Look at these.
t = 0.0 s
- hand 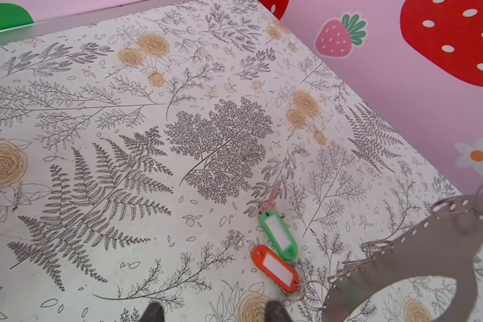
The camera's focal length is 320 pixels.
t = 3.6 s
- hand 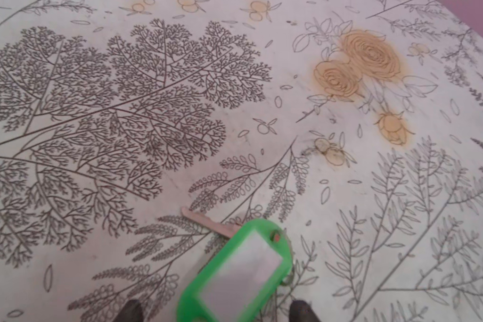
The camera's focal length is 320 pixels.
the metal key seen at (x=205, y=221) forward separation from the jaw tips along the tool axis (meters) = 0.033
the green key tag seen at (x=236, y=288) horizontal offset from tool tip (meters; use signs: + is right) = +0.008
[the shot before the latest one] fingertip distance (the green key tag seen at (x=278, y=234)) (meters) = 0.224
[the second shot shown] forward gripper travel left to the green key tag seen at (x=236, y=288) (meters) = 0.013
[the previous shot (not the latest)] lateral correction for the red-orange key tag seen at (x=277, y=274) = right
